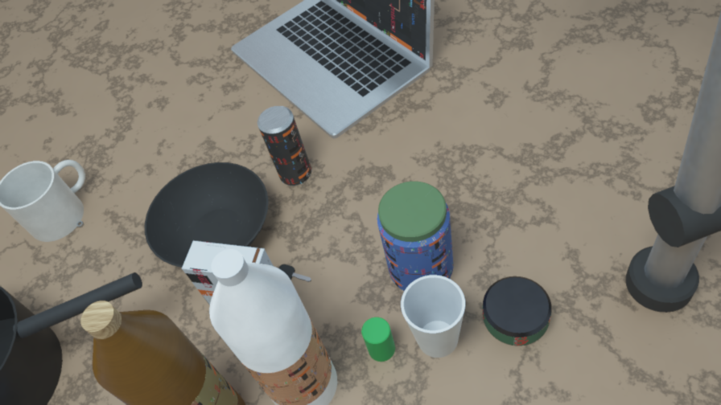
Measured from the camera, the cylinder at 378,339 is 79.0 cm away.
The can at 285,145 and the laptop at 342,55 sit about 29.6 cm from each other.
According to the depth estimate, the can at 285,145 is 94.2 cm from the camera.
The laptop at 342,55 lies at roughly 116.5 cm from the camera.
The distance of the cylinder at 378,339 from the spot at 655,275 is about 34.5 cm.
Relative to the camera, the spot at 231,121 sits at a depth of 113.0 cm.
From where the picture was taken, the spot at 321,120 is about 108.1 cm away.
